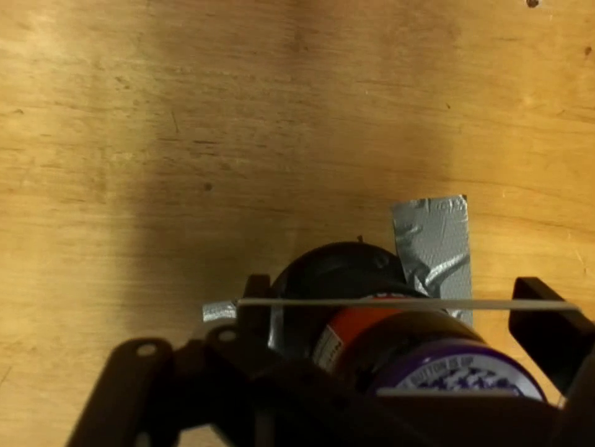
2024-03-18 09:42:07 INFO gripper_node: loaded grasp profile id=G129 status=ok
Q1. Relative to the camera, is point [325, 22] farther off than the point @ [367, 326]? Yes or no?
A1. yes

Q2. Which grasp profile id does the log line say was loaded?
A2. G129

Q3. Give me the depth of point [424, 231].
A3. approx. 27.9 centimetres

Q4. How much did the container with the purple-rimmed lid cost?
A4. The photo doesn't show its price, so I can't tell.

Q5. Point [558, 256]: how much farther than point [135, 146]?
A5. approx. 5.1 centimetres

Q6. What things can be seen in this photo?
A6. A wooden surface, strips of silver tape, a dark round container with a purple-rimmed lid, and parts of a black gripper.

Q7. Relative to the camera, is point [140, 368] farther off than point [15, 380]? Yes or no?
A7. no

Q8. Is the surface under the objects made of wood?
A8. Yes, it looks like wood.

